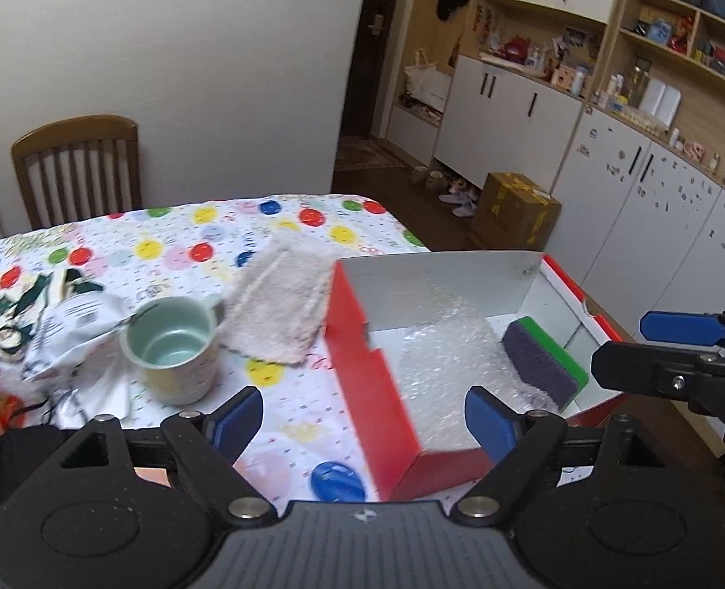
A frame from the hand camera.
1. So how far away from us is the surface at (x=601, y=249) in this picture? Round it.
1.65 m
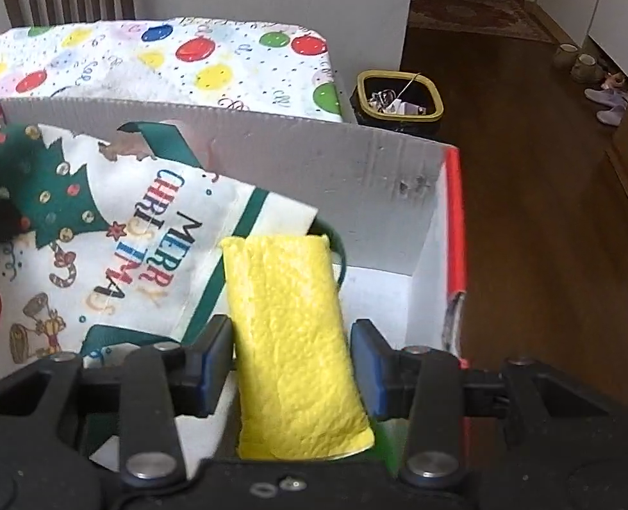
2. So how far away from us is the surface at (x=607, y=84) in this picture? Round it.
1.81 m
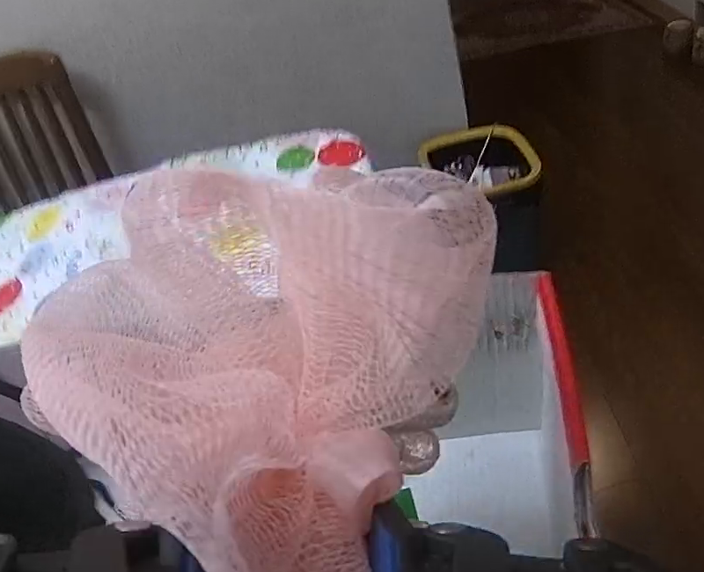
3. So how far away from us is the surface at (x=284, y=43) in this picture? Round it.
1.18 m
